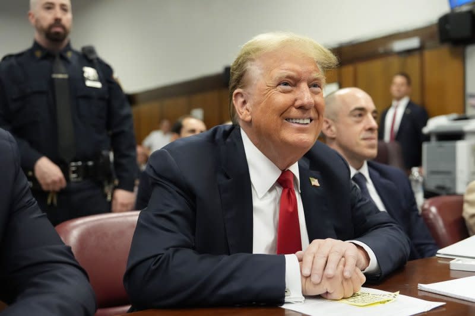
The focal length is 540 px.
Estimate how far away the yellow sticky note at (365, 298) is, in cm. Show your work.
Opposite edges: (342, 299), (393, 299)
True size ≈ 11.9 cm
Size in pixels = 393 - 342 = 51 px
Distance = focal length · true size / size in pixels = 540 · 11.9 / 51 = 126.0 cm
